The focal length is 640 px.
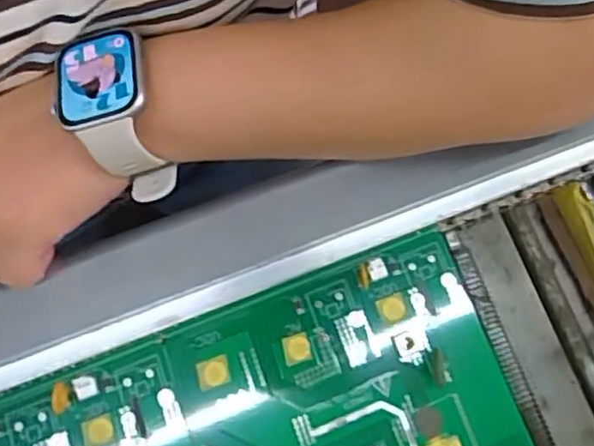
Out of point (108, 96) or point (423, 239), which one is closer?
point (108, 96)

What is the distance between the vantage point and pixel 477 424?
11.84 inches

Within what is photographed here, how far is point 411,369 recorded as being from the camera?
0.305 meters

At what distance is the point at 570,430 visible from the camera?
402 millimetres

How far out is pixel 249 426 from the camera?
0.996ft

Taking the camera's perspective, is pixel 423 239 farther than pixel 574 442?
No

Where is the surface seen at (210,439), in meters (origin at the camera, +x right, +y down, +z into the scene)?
(-0.037, 0.093, 0.303)

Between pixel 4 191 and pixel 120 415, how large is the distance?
4.38 inches

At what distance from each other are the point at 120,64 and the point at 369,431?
0.631ft

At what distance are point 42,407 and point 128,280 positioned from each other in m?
0.066

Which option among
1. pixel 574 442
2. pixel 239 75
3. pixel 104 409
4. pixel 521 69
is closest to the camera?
pixel 521 69

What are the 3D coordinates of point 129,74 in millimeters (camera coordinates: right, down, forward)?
(-66, -60, 256)

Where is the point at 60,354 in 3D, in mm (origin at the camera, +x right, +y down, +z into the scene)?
(-105, 57, 311)

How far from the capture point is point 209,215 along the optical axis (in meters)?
0.308

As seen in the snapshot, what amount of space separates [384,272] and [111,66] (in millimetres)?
153

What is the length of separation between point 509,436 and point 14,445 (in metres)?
0.218

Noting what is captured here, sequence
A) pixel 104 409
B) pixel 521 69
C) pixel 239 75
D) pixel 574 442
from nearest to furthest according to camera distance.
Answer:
pixel 521 69, pixel 239 75, pixel 104 409, pixel 574 442

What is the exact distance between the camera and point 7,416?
309mm

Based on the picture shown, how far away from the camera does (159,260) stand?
30.4cm

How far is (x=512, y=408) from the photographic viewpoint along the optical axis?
30.1 cm

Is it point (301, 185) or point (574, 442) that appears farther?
point (574, 442)

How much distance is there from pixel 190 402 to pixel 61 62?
0.158 metres

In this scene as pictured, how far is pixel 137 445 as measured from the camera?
11.97 inches
